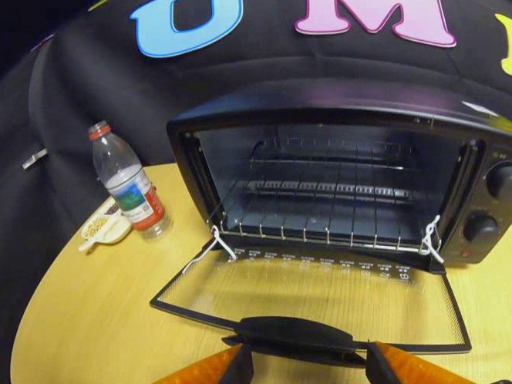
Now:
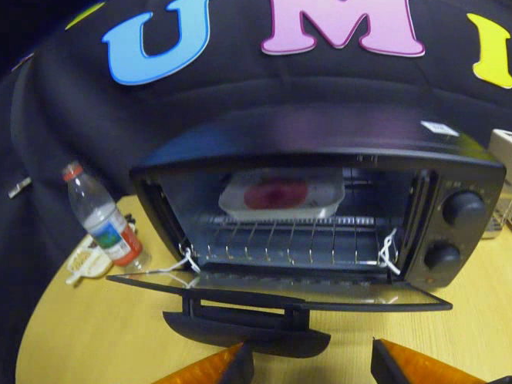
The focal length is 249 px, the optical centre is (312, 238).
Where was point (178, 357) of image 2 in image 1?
[197, 329]
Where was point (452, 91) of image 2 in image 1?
[481, 83]
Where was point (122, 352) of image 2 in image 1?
[135, 324]
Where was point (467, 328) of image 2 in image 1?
[493, 311]
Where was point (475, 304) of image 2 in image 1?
[501, 288]
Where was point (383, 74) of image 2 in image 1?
[416, 60]
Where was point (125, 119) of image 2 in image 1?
[149, 91]
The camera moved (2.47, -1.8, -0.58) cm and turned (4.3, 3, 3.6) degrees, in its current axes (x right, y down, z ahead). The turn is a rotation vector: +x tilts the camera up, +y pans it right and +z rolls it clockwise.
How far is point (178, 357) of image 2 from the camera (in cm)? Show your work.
Match in image 1: (197, 329)
Lens distortion: too large to triangulate
Depth ≈ 21.5 cm
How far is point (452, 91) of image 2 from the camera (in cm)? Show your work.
Match in image 1: (481, 83)
Lens distortion: too large to triangulate
Depth ≈ 45.2 cm
